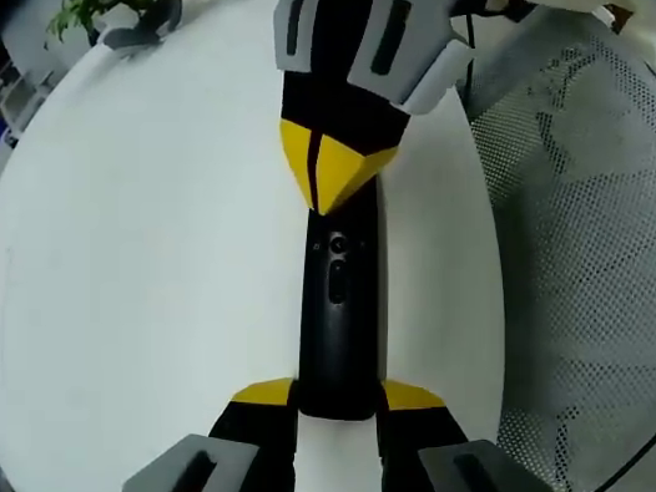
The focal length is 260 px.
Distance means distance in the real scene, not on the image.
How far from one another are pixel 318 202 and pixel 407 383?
0.343 feet

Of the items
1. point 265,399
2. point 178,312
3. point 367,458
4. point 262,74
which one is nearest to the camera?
point 265,399

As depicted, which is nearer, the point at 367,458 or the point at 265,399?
the point at 265,399

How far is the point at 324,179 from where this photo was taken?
110 mm

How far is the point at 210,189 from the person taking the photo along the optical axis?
166 millimetres

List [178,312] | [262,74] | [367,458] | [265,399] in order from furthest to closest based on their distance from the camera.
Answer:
[262,74] > [178,312] > [367,458] > [265,399]

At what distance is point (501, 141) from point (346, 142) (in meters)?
0.167

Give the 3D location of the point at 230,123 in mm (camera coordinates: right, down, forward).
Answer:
(-80, -99, 187)

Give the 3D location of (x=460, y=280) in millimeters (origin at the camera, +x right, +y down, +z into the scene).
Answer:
(77, 20, 140)

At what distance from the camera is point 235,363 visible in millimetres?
128

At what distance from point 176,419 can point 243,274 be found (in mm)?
103

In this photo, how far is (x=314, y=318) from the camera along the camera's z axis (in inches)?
4.79

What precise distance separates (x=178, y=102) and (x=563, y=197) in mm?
339

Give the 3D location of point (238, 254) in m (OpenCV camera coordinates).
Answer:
(-0.052, 0.005, 0.149)

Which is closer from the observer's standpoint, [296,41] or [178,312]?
[296,41]

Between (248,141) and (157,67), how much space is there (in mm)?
257

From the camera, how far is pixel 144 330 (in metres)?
0.134

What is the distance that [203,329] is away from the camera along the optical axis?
0.441 feet

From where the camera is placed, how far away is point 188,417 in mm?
116

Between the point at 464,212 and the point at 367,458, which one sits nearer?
the point at 367,458

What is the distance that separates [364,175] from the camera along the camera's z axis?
0.337 ft

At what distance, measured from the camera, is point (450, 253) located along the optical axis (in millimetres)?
145

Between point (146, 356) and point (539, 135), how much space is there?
1.042ft
